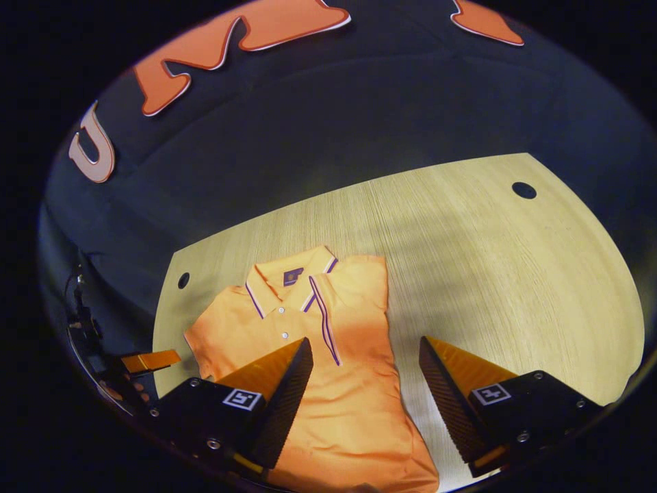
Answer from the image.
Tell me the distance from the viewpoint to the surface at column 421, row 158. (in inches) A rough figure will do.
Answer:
16 in or so.
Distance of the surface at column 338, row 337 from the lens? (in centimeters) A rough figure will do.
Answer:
I'd say 26 cm.
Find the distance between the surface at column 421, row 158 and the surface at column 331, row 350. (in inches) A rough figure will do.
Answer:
approx 17 in
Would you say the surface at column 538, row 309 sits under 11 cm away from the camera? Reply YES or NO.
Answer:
NO
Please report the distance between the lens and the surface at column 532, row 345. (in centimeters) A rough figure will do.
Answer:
Roughly 16 cm from the viewpoint.
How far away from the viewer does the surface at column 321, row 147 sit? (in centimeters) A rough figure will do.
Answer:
Estimated at 36 cm.
